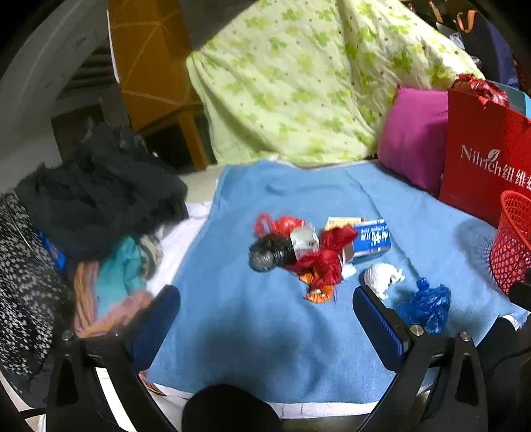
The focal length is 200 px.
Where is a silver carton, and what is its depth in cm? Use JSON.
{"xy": [304, 240], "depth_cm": 33.1}
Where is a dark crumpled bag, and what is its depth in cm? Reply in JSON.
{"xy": [268, 254], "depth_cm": 39.1}
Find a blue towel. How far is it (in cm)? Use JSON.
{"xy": [282, 319], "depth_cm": 31.2}
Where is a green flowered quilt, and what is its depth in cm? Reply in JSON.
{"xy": [298, 79], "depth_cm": 84.9}
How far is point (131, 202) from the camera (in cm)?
56.3
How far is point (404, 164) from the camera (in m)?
0.532
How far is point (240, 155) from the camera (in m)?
1.092
